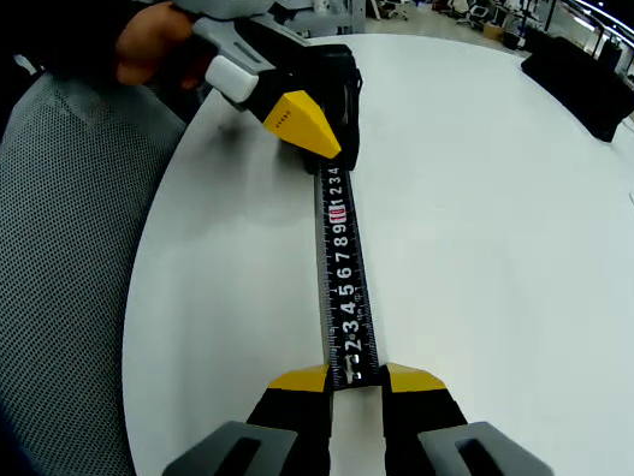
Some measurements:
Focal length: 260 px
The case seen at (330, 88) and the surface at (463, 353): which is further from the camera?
The case seen at (330, 88).
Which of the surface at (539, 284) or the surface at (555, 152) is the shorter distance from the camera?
The surface at (539, 284).
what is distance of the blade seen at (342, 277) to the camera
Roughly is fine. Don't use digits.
One hundred thirty-five millimetres.
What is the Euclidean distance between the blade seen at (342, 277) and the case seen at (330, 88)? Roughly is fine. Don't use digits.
One hundred eighteen millimetres.
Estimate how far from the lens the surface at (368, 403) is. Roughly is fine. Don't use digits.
One hundred twelve millimetres.
